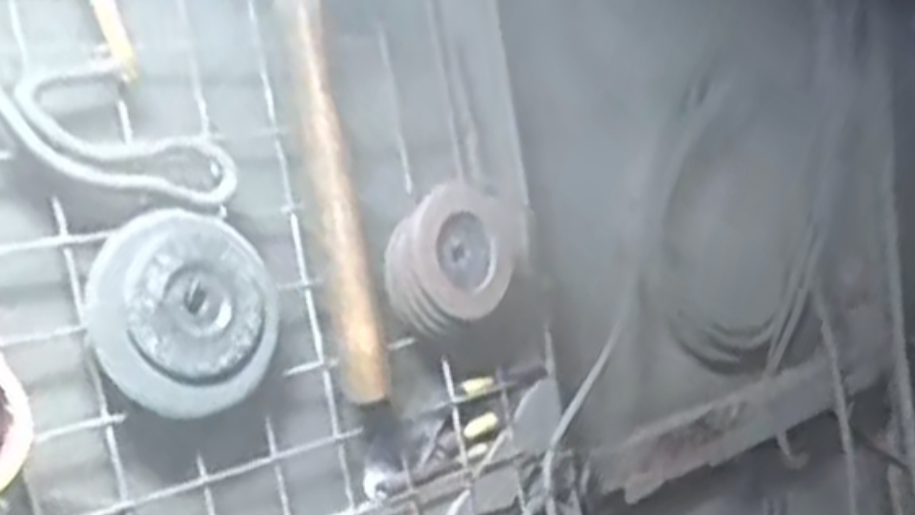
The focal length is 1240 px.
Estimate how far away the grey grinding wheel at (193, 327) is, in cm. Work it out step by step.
Edge pixels: (180, 208), (180, 420)
Actual size ≈ 12.8 cm
Size in pixels = 420 − 208 = 212 px
Distance from the camera = focal length × actual size ÷ size in pixels = 1240 × 12.8 ÷ 212 = 74.9 cm
